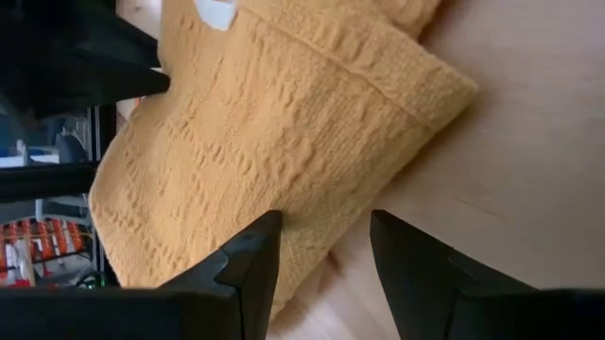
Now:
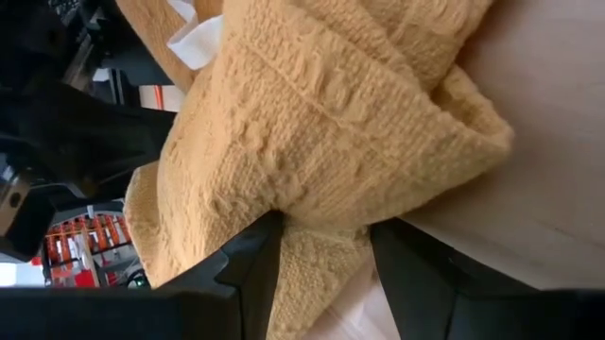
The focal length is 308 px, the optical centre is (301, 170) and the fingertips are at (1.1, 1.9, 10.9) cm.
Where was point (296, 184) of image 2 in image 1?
[306, 145]
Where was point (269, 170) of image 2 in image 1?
[286, 121]
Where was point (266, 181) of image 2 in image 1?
[280, 137]
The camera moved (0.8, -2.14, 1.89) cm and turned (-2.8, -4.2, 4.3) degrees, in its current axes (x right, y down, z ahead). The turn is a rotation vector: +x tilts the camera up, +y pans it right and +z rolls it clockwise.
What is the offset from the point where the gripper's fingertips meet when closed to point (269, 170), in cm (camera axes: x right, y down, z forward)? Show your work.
Same point in image 1: (286, 121)
Lens distortion: small
Corrected for the turn = (286, 121) rotated by (2.8, 4.2, -4.3) degrees = (304, 106)
Disparity in y = 106 − 170 = -64 px
Pixels from centre = 106 − 170 = -64 px
Depth = (focal length × move down − pixels from centre × move ahead) / disparity = (308 × (-2.14) − (-64) × 1.89) / (-64) = (-659.12 − (-120.96)) / (-64) = -538.16 / (-64) = 8.4 cm
Right of the camera = (x − centre x) × depth / focal length = (269 − 301) × 8.4 / 308 = -0.9 cm
Down from the camera = (y − centre y) × depth / focal length = (170 − 170) × 8.4 / 308 = 0.0 cm
Offset = (right, down, depth) − fingertips = (-0.9, 0.0, 8.4) − (1.1, 1.9, 10.9) = (-2.0, -1.9, -2.5) cm
Would closing now pinch that exact spot? no
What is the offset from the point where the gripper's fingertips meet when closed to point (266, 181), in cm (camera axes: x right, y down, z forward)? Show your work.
Same point in image 1: (280, 137)
Lens distortion: small
Corrected for the turn = (280, 137) rotated by (2.8, 4.2, -4.3) degrees = (300, 123)
Disparity in y = 123 − 181 = -58 px
Pixels from centre = 123 − 170 = -47 px
Depth = (focal length × move down − pixels from centre × move ahead) / disparity = (308 × (-2.14) − (-47) × 1.89) / (-58) = (-659.12 − (-88.83)) / (-58) = -570.29 / (-58) = 9.8 cm
Right of the camera = (x − centre x) × depth / focal length = (266 − 301) × 9.8 / 308 = -1.1 cm
Down from the camera = (y − centre y) × depth / focal length = (181 − 170) × 9.8 / 308 = 0.4 cm
Offset = (right, down, depth) − fingertips = (-1.1, 0.4, 9.8) − (1.1, 1.9, 10.9) = (-2.2, -1.5, -1.1) cm
Would closing now pinch that exact spot? maybe
